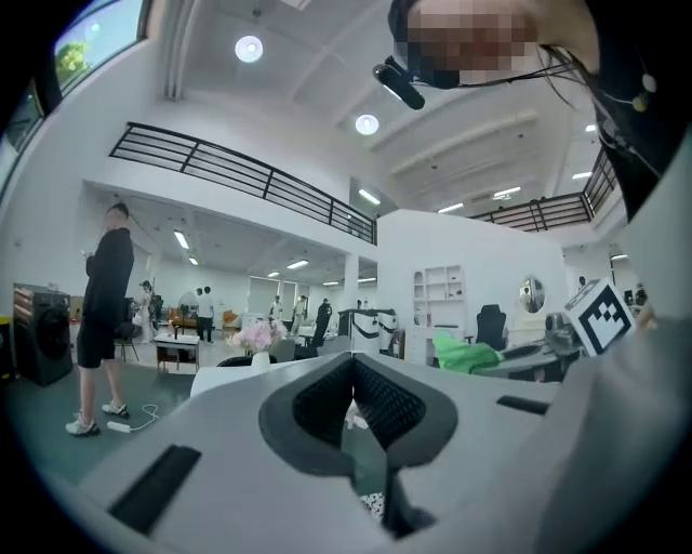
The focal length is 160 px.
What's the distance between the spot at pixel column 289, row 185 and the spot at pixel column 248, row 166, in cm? 86.2 centimetres
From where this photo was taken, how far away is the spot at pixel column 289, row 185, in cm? 287.3 centimetres
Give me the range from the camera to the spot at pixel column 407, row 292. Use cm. 334.0 centimetres
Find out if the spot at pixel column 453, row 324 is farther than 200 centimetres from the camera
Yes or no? yes
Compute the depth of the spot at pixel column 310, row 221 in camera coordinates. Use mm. 3010 millimetres
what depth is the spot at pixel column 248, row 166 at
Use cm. 236.5 centimetres
